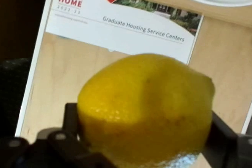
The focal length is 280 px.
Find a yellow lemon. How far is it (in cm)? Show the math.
Location: (145, 101)
Opposite edges: (85, 82), (204, 146)
Size in pixels = √((204 - 85)² + (146 - 82)²) = 135 px
Real size ≈ 6.7 cm
Depth = focal length · real size / size in pixels = 280 · 6.7 / 135 = 13.9 cm
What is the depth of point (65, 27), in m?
0.426
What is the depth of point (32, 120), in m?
0.458
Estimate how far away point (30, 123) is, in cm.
45.9
